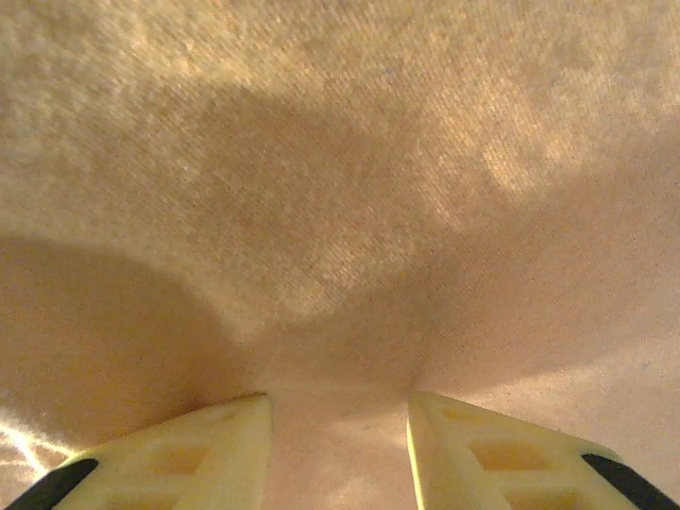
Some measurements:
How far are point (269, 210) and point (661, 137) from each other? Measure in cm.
About 7.0 cm.
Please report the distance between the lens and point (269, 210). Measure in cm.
I'd say 6.5 cm.
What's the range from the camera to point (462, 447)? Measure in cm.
I'd estimate 6.6 cm.
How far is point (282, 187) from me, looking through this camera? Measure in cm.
Maybe 6.4 cm.
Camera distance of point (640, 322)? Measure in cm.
Point (640, 322) sits about 10.1 cm away.
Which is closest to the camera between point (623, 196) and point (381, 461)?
Point (623, 196) is nearer.
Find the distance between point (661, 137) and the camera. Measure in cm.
Roughly 7.3 cm.
